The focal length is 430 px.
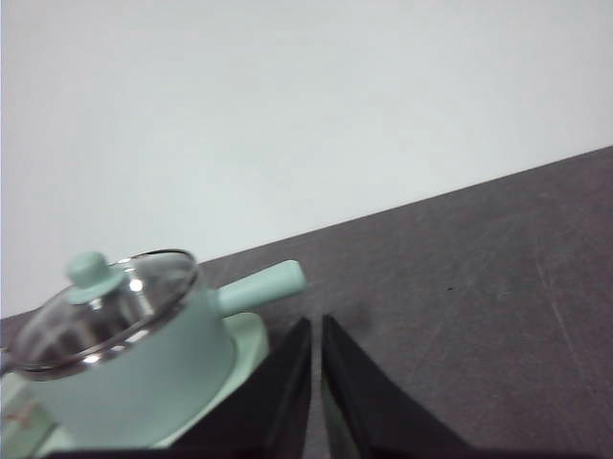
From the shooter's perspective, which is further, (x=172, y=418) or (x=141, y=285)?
(x=141, y=285)

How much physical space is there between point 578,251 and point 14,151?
2.889 feet

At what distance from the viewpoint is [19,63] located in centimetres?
70.7

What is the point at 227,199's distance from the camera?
2.537 feet

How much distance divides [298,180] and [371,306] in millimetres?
321

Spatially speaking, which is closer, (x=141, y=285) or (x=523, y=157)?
(x=141, y=285)

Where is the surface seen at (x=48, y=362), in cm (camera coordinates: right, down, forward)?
(-18.6, 9.5, 30.3)

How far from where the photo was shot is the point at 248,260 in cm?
75.0

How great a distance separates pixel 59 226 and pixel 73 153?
15.0 centimetres

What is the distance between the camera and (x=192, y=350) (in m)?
0.340

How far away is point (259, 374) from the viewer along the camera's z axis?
8.9cm

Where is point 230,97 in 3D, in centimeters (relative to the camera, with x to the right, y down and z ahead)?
(-13.6, -21.3, 70.3)

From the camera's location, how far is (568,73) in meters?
0.655

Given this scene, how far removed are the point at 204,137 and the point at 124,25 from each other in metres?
0.203

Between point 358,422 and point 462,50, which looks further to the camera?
point 462,50

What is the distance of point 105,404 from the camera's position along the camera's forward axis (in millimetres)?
310

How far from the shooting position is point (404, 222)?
682 millimetres

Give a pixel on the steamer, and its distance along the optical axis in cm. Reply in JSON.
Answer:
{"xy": [135, 367], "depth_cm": 30.9}
